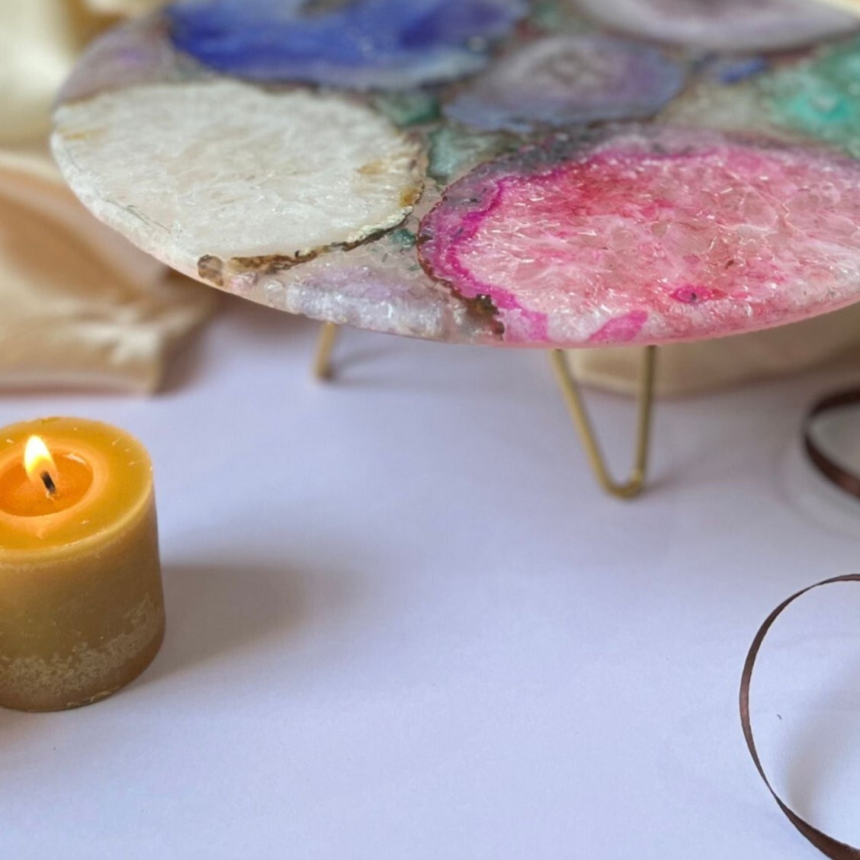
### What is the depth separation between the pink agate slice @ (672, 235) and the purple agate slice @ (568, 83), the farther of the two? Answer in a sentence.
The purple agate slice @ (568, 83) is farther from the camera than the pink agate slice @ (672, 235) by 9.3 centimeters.

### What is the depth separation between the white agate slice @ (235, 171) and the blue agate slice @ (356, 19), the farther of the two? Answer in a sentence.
The blue agate slice @ (356, 19) is farther from the camera than the white agate slice @ (235, 171) by 11.4 centimeters.

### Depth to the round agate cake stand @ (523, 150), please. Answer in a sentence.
In this image, the depth of the round agate cake stand @ (523, 150) is roughly 60.5 centimeters.

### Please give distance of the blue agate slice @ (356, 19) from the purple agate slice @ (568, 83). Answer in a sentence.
distance from the blue agate slice @ (356, 19) to the purple agate slice @ (568, 83) is roughly 8.3 centimeters

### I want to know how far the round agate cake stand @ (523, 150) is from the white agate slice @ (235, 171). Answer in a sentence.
The distance of the round agate cake stand @ (523, 150) from the white agate slice @ (235, 171) is about 7.9 centimeters.

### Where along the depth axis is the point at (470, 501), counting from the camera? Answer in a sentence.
The camera's distance to the point at (470, 501) comes out to 66.5 centimeters.

